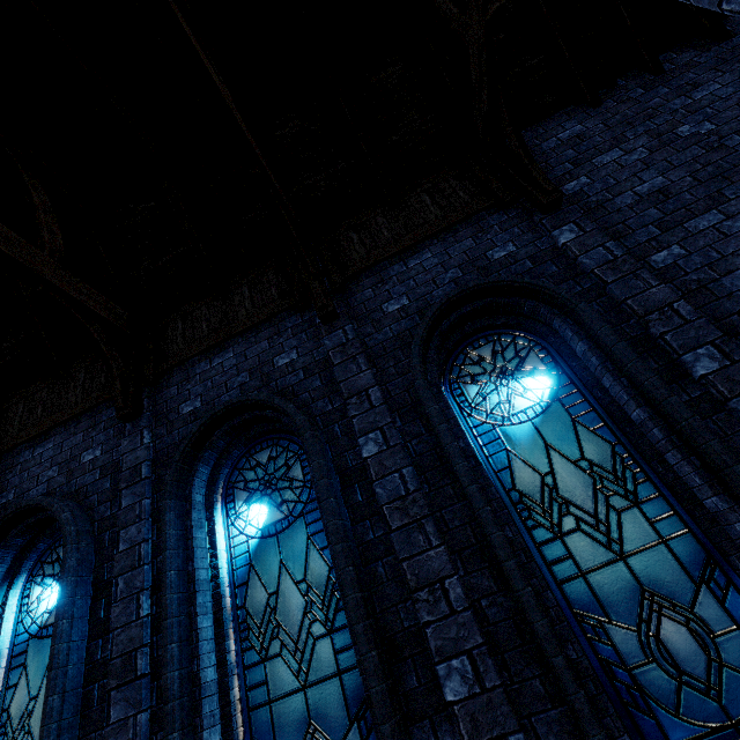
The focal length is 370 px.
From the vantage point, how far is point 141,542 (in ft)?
13.3

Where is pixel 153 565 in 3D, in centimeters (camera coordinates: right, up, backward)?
(-231, -209, -395)

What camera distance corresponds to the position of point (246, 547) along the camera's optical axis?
13.6 ft

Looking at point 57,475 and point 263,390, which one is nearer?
point 263,390

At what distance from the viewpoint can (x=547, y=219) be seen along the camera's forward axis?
4461 mm

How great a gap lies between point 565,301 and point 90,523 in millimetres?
5944

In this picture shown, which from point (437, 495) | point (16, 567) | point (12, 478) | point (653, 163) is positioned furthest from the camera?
point (12, 478)

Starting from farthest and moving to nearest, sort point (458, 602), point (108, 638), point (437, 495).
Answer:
point (108, 638) > point (437, 495) > point (458, 602)

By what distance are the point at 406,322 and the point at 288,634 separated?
3484 mm

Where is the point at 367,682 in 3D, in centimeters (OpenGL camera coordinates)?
(-2, -229, -271)

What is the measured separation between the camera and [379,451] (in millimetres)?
3707

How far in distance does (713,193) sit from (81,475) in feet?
27.2

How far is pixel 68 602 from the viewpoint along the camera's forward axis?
379 cm

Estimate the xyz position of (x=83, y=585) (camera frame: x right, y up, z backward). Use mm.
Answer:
(-3083, -2323, -3986)

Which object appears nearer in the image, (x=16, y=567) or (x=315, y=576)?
(x=315, y=576)

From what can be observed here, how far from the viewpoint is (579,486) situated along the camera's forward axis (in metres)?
3.44

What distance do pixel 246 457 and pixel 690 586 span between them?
4493 millimetres

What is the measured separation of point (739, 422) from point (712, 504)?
0.72m

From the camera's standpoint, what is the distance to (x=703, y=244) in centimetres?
377

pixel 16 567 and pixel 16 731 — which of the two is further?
pixel 16 567

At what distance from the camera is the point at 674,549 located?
9.91 feet

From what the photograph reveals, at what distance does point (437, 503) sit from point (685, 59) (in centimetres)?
692

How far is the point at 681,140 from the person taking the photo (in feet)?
14.7
